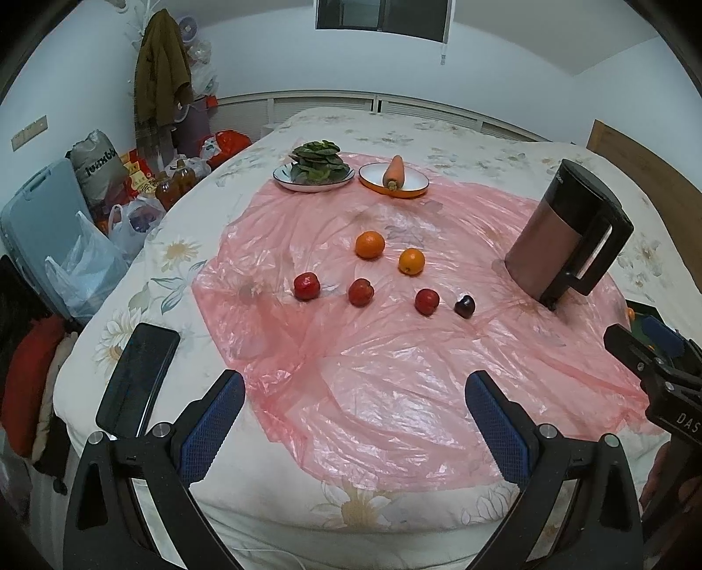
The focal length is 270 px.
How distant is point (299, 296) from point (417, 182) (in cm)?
44.9

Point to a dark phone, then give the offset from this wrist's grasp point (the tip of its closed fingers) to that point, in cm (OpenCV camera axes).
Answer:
(138, 382), offset (-25.9, 7.0, 10.7)

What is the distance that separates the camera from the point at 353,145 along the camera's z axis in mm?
792

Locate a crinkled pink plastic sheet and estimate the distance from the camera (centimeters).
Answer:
[373, 395], 25.8 centimeters

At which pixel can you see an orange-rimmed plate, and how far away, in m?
[413, 187], 0.594 m

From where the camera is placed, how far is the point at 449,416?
24.0 centimetres

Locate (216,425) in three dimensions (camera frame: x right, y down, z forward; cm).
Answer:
(-4.8, 4.6, 7.8)

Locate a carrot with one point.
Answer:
(393, 172)

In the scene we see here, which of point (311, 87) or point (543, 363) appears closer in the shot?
point (543, 363)

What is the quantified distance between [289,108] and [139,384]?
2136 mm

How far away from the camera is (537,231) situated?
0.367m

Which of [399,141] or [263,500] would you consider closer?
[263,500]

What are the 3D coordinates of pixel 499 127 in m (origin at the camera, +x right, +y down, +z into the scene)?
(1.192, -1.357, 1.622)

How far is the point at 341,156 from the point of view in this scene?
2.246 feet

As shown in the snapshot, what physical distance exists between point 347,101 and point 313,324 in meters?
1.988

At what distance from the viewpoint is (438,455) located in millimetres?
211

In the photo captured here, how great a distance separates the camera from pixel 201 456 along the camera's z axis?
0.064 meters

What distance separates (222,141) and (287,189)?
1557 mm

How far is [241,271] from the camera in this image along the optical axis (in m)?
0.366

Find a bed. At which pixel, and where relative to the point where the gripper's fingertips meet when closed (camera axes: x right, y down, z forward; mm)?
[307, 127], offset (-185, -731, 821)

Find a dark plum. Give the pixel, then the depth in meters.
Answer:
(464, 306), 0.340 meters

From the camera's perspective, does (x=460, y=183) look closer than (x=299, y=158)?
No

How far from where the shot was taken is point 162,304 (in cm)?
31.7
